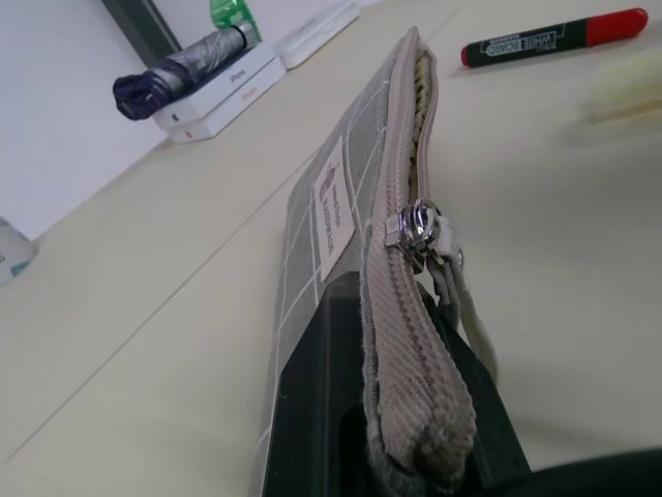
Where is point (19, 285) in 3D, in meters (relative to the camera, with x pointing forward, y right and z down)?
(0.419, -0.324, 0.037)

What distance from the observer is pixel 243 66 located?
1.762 feet

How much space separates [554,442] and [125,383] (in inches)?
7.87

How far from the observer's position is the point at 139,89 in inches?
19.04

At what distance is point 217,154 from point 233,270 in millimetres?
241

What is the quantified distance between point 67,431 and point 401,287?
0.215m

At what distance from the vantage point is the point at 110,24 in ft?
2.523

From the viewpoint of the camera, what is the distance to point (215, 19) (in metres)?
0.590

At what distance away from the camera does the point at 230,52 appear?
560mm

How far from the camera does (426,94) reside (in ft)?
0.413

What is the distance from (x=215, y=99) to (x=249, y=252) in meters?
0.327

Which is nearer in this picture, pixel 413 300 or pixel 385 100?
pixel 413 300

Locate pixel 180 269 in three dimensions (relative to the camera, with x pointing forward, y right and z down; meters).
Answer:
(0.286, -0.105, 0.014)

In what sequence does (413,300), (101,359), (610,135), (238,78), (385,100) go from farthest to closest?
(238,78) → (101,359) → (610,135) → (385,100) → (413,300)

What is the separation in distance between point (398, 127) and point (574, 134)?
14.1 cm

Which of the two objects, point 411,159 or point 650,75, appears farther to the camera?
point 650,75

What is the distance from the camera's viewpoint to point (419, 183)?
95mm

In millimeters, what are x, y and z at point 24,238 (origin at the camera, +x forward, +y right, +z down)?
(475, -361, -13)

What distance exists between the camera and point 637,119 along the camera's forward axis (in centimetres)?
18.9

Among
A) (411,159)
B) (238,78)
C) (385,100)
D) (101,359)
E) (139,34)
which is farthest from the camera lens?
(139,34)

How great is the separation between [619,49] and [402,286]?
272mm

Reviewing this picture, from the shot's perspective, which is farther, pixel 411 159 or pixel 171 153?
pixel 171 153

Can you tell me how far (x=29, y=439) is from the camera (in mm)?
213
